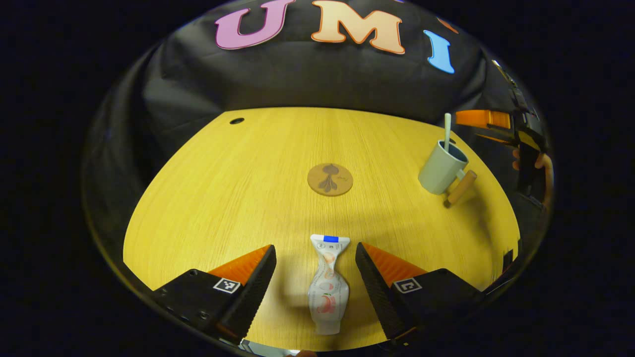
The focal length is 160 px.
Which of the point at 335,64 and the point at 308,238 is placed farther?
the point at 335,64

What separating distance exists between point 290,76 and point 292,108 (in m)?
0.15

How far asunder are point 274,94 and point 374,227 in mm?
593

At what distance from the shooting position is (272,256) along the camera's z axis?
0.426 feet

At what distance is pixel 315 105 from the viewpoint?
560 mm

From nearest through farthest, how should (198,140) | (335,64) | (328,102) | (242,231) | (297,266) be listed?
1. (297,266)
2. (242,231)
3. (198,140)
4. (335,64)
5. (328,102)

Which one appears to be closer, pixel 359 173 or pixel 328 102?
pixel 359 173

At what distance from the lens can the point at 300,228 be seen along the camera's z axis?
0.21 meters

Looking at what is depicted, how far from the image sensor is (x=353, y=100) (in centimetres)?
54.3

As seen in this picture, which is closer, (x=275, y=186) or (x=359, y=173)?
(x=275, y=186)

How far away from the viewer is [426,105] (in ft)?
1.70

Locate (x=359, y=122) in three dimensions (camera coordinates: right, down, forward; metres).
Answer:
(0.146, -0.233, 0.501)

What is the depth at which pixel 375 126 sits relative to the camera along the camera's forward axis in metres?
0.48

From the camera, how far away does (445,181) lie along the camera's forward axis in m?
0.23

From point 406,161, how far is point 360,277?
0.31m

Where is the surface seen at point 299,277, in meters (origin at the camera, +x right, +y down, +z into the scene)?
(-0.022, 0.132, 0.158)

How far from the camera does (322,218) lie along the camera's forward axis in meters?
0.22

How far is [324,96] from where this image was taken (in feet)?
1.74

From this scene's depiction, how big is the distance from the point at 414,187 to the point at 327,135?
10.46 inches

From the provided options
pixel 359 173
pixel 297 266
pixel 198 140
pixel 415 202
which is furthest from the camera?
pixel 198 140

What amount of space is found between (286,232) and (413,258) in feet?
0.62

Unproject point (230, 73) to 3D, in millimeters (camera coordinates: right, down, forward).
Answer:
(-325, -456, 386)

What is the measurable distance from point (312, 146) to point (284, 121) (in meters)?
0.18
